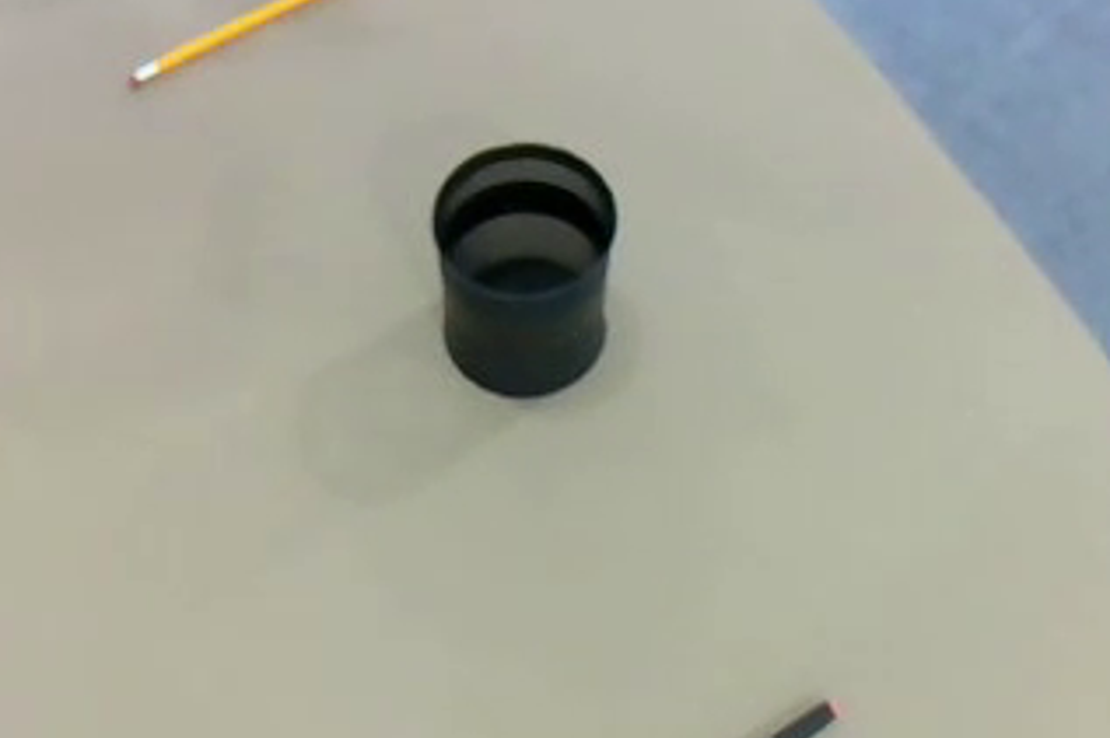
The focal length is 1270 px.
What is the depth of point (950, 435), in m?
0.621
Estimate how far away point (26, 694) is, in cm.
56.9
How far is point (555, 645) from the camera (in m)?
0.580
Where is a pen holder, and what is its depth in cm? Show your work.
Pixel: (526, 211)
Edges: (525, 145), (525, 396)
Size in the image = 396 - 145 = 251 px
Actual size ≈ 12.1 cm
Distance = focal length * actual size / size in the image = 1270 * 12.1 / 251 = 61.2 cm
